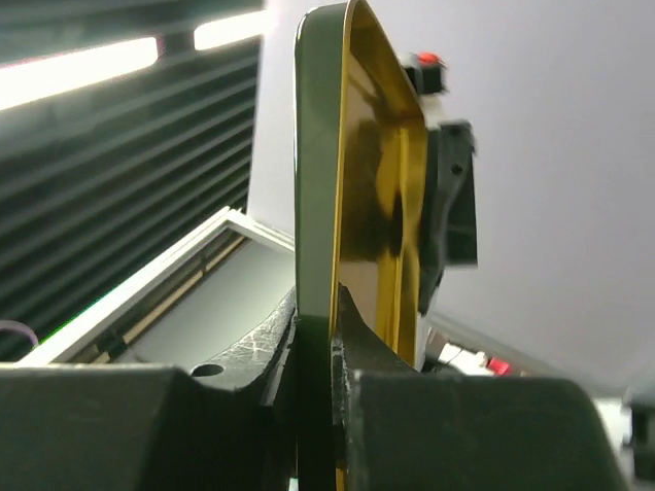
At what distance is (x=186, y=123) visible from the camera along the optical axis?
9.887ft

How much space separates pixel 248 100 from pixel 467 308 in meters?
3.05

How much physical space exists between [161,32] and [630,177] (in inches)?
106.29

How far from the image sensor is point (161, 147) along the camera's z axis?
2.82m

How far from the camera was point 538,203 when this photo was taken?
0.65 meters

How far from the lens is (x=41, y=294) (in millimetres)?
2491

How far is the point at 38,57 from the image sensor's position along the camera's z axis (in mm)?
1968

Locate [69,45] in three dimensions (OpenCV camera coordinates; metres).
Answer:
(-1.319, -1.021, 2.061)

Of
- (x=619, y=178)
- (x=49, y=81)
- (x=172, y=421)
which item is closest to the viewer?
(x=172, y=421)

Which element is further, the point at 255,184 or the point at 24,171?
the point at 24,171

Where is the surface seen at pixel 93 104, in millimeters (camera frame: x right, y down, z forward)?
(-1327, -799, 2286)

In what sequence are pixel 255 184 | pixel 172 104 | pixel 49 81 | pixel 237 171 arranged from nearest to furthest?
pixel 255 184 < pixel 49 81 < pixel 172 104 < pixel 237 171

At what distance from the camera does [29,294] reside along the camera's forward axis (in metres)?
2.47

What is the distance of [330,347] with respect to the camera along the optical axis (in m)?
0.09

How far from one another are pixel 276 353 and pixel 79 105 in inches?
104.49

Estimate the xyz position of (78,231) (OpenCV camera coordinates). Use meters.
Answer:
(-1.590, -0.092, 2.591)

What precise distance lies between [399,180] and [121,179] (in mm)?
2849

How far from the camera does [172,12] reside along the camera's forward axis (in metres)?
2.47

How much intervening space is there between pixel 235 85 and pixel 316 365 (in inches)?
136.60

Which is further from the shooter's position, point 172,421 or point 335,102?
point 335,102

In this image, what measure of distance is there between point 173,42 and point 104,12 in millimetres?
502

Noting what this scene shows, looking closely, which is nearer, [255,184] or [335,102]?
[335,102]

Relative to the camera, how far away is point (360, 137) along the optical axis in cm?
17.0
